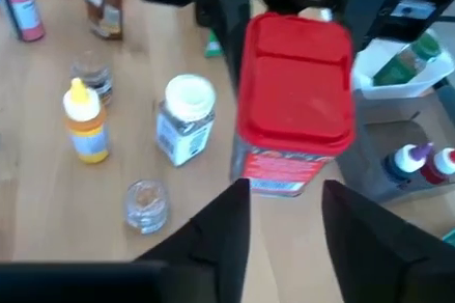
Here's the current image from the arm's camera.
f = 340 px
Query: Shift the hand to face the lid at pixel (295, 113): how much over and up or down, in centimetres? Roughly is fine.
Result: 0 right, 2 up
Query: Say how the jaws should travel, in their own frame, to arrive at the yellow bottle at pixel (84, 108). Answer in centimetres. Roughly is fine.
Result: 16 left, 2 down, 18 forward
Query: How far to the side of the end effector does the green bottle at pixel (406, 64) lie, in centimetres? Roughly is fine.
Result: 20 right
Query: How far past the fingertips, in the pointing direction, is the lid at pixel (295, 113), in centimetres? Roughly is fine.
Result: 3
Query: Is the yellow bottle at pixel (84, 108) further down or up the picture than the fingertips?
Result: up
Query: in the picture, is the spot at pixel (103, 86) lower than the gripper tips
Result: no
